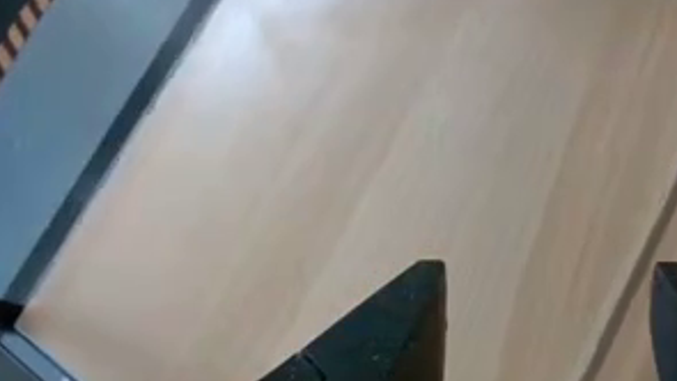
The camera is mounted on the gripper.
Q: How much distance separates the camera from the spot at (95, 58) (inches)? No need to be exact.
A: About 82 inches.
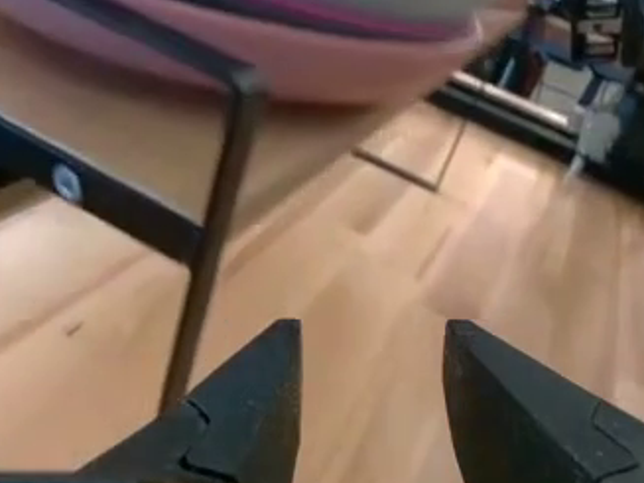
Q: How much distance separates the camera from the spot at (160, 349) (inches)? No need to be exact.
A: About 12 inches.
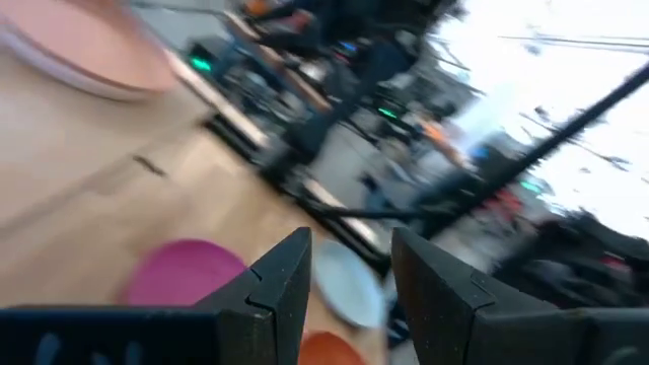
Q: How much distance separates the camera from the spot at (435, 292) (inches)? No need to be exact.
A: About 3 inches.
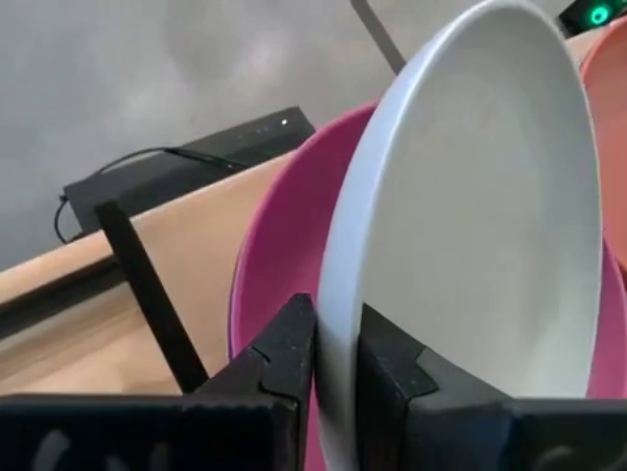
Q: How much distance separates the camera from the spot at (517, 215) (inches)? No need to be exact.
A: About 7 inches.
